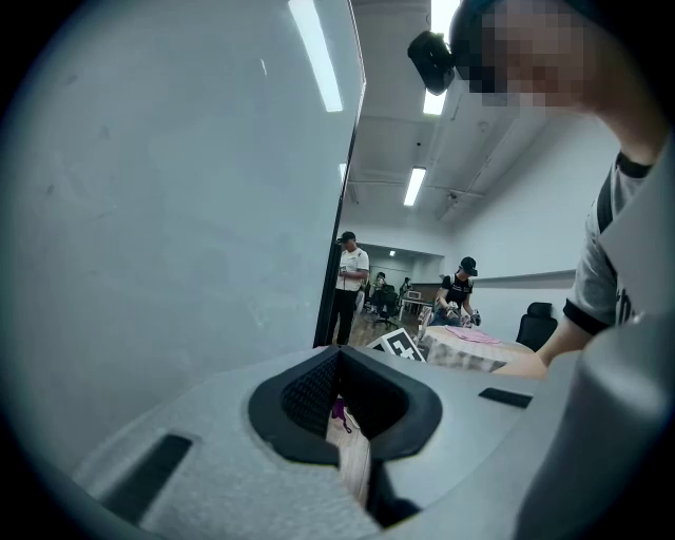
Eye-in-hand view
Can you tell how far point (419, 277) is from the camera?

About 445.6 cm

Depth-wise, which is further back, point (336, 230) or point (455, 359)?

Point (455, 359)

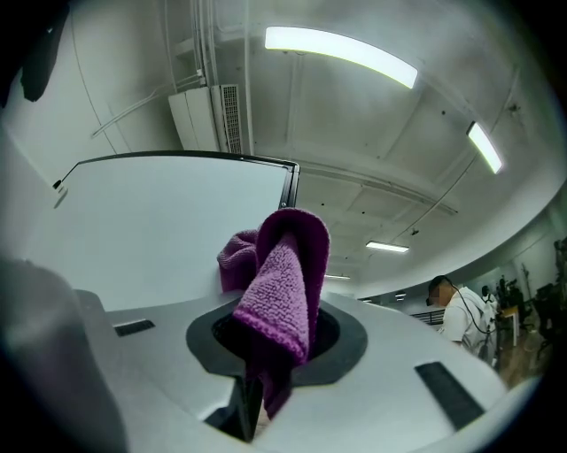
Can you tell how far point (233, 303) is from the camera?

About 7.0 cm

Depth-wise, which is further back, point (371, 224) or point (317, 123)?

Point (371, 224)

